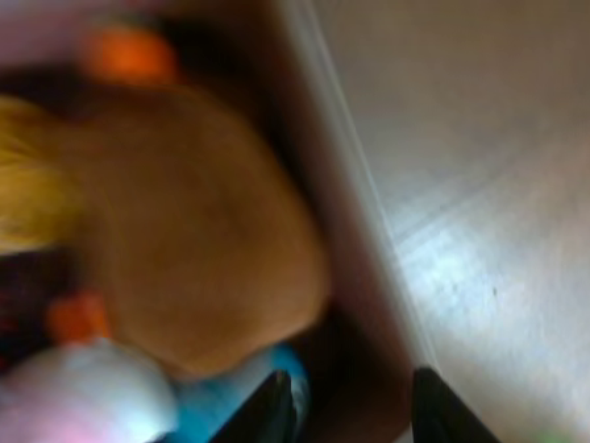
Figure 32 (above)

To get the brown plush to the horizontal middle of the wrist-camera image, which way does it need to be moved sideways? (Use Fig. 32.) right
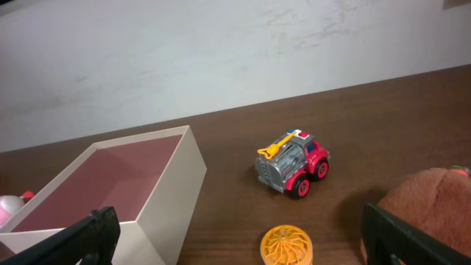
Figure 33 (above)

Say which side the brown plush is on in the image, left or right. right
